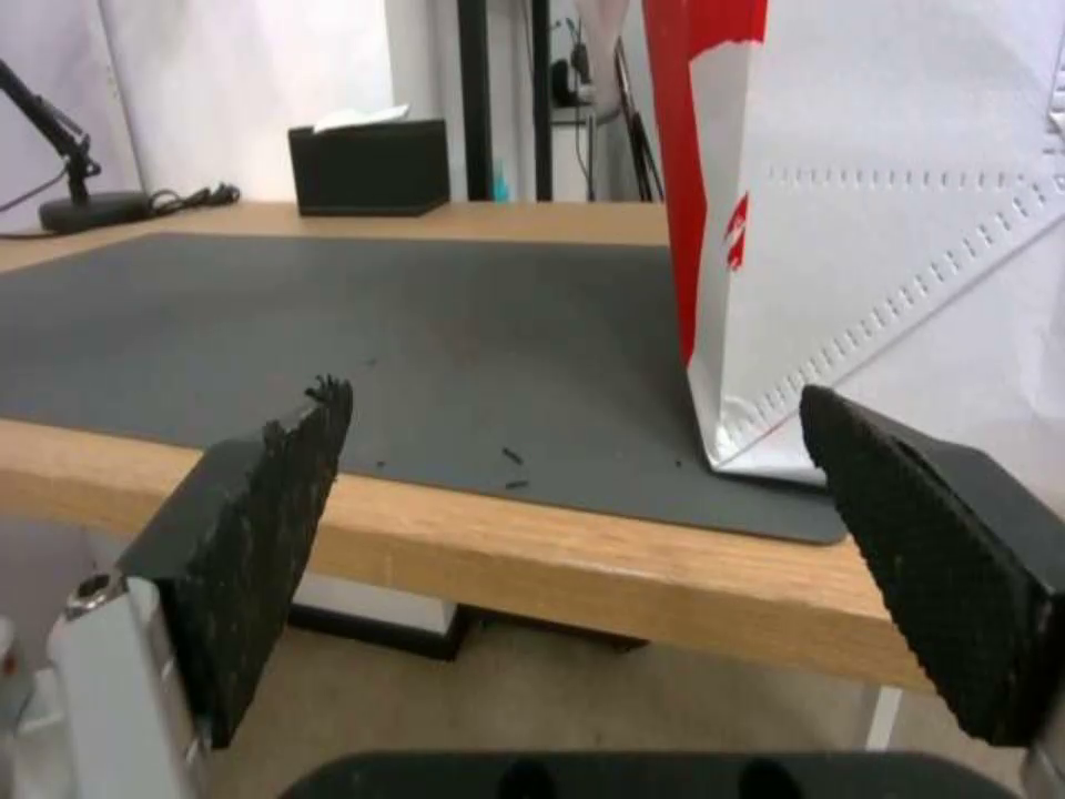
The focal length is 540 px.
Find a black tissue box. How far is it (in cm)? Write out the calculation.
Position in the image: (372, 170)
Opposite edges: (294, 175), (447, 166)
Span in the image = sqrt((447 - 294)^2 + (175 - 166)^2) = 153 px
Physical span ≈ 22.7 cm
Distance = focal length * physical span / span in the image = 540 * 22.7 / 153 = 80.1 cm
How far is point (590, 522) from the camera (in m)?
0.231
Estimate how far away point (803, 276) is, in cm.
21.3
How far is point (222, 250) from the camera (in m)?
0.640
